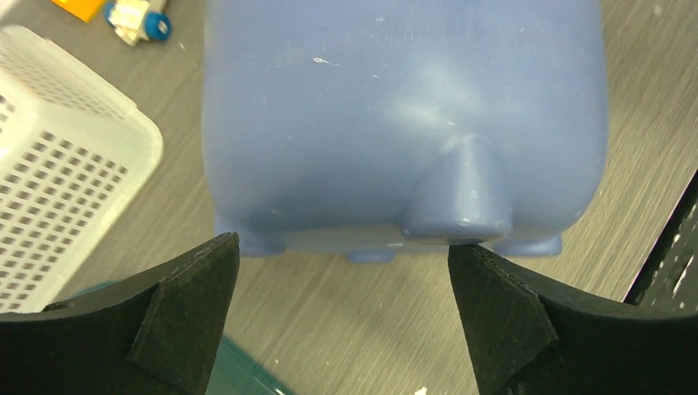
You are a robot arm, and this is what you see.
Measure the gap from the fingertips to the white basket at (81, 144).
0.278 meters
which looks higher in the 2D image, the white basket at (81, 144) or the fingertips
the white basket at (81, 144)
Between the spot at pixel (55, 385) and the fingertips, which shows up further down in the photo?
the spot at pixel (55, 385)
